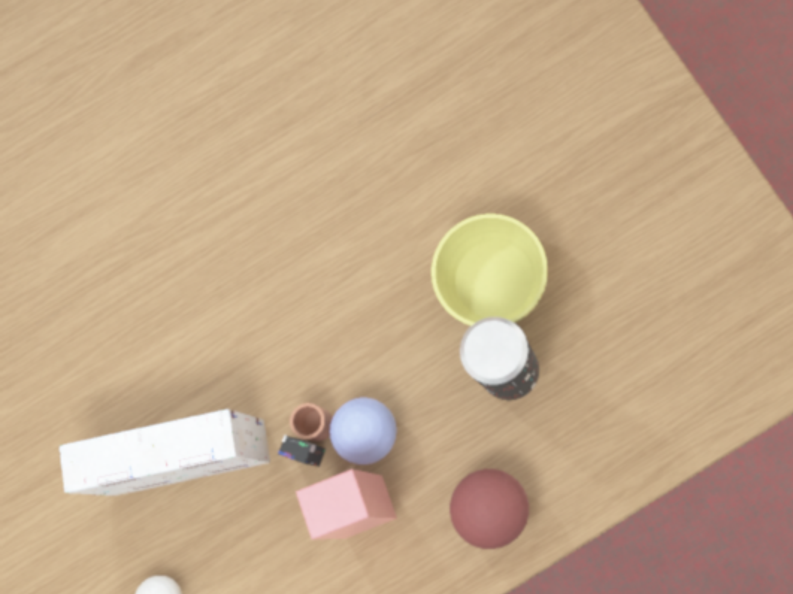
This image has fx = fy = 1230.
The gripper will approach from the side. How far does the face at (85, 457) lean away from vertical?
Around 90 deg.
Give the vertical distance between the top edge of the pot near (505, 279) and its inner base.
Around 4.1 cm.
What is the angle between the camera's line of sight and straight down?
Around 15 deg.
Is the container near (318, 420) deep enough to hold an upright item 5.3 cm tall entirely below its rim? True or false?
False.
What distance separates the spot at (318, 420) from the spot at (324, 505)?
Around 14.5 cm.
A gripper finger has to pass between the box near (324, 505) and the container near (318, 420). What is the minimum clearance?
Around 4.8 cm.
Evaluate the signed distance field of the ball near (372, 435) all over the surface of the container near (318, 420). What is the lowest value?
Around 0.5 cm.
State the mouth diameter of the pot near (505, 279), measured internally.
Around 9.4 cm.
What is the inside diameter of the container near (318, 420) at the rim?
Around 2.5 cm.
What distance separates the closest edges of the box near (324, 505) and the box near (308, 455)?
Around 2.7 cm.
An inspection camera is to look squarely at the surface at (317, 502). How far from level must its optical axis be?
Around 90 deg.
